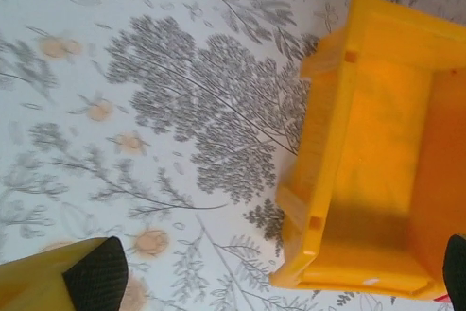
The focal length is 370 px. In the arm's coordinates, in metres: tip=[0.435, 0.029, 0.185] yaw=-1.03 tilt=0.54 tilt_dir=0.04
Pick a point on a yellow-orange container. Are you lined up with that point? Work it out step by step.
Yellow-orange container: pixel (398, 156)
Where the gripper would land: (216, 174)
Gap right in the image ≈ 0.140 m
Gap up in the image ≈ 0.007 m
Image right, in the arm's axes = (cos(yaw), sin(yaw)) = (cos(-1.03), sin(-1.03)) = (0.515, -0.857)
Image up, in the arm's axes = (-sin(yaw), cos(yaw)) = (0.857, 0.515)
Move = gap right · image right + gap up · image up = 0.140 · (0.515, -0.857) + 0.007 · (0.857, 0.515) = (0.078, -0.116) m
New position = tip + move = (0.435, 0.029) + (0.078, -0.116) = (0.513, -0.087) m
Length of the move = √(0.078² + (-0.116)²) = 0.140 m
Lined up (within 0.02 m)? 0.140 ≥ 0.02, so no
